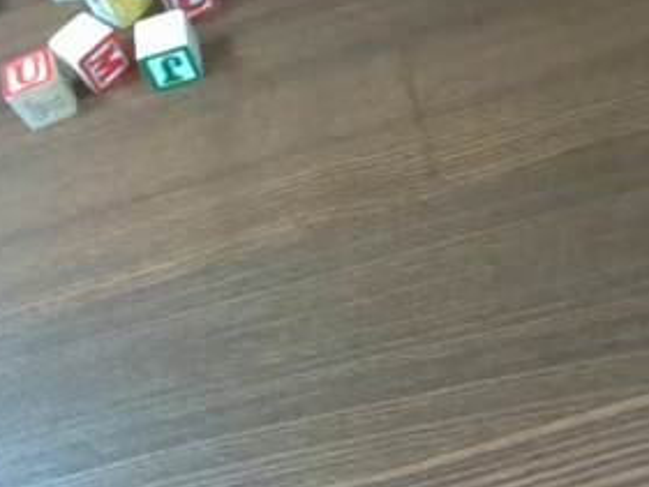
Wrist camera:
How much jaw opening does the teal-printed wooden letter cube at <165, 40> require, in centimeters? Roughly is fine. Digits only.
3
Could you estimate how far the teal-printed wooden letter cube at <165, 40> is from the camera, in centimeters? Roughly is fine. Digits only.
42
